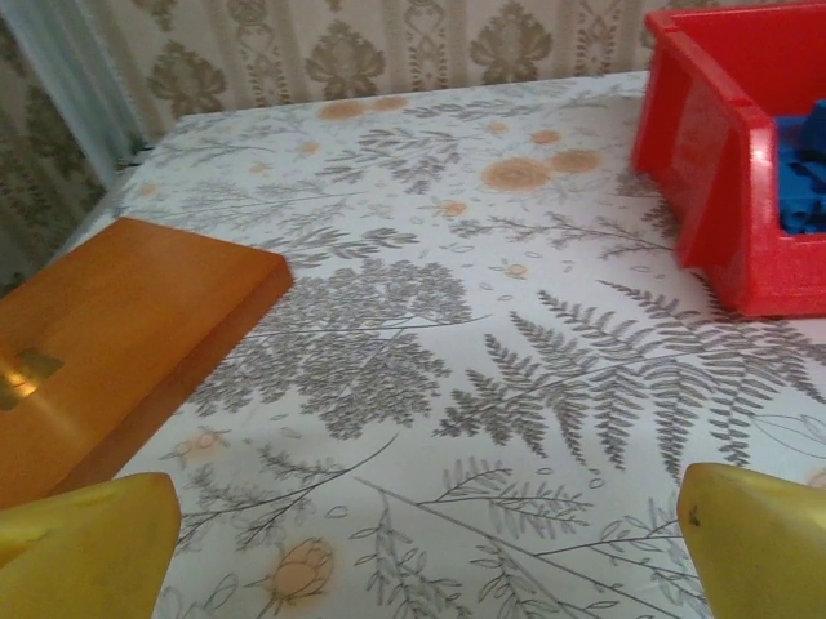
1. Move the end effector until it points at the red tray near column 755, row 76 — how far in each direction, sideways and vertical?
Right 7.4 inches, then up 2.7 inches.
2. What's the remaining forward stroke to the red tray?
9.5 inches.
